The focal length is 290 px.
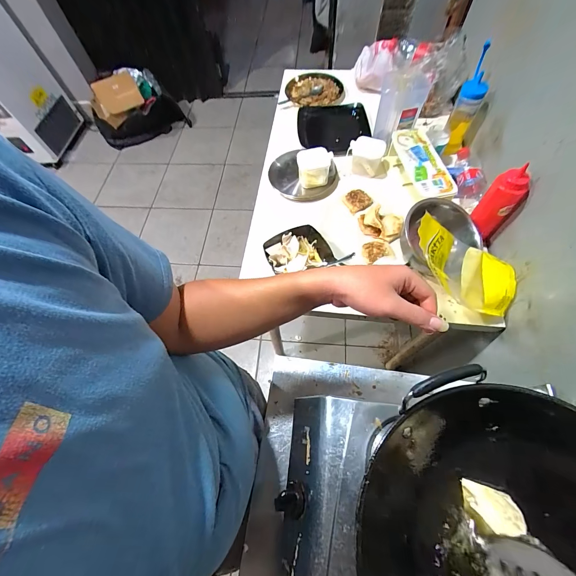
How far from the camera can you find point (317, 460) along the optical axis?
400 millimetres

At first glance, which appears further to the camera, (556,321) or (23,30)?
(23,30)

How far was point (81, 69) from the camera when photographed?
5.996ft

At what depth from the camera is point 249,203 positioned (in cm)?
189.8

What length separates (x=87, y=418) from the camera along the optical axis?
0.575 ft

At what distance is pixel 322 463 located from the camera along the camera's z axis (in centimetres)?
39.3

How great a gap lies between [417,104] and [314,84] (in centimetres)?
45.1

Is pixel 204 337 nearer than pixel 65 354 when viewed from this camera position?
No

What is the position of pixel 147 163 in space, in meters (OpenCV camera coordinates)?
(-1.003, -0.890, 2.037)

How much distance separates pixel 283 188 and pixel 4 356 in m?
0.769

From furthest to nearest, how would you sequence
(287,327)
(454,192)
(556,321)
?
1. (287,327)
2. (454,192)
3. (556,321)

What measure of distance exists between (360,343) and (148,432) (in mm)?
1257

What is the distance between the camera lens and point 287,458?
49.9 centimetres

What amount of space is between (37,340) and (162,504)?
16.4cm

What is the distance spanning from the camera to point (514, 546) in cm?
29.7

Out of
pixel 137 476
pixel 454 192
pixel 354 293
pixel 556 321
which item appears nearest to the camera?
pixel 137 476

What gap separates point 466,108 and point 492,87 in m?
0.074

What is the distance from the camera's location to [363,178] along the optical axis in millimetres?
836

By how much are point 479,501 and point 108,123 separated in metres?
2.519

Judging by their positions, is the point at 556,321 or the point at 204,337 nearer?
the point at 204,337

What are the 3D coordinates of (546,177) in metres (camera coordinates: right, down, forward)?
(0.510, -0.219, 0.563)

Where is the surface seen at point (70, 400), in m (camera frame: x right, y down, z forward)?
(-0.129, 0.067, 0.169)

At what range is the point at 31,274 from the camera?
0.557 feet
